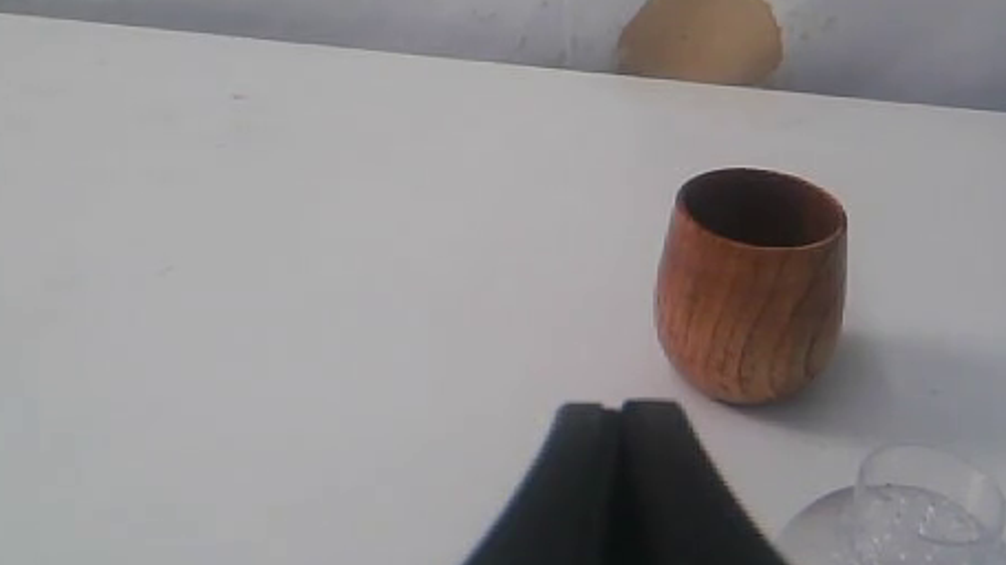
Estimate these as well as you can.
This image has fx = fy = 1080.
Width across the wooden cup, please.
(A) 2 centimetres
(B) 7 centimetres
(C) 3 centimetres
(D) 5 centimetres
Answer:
B
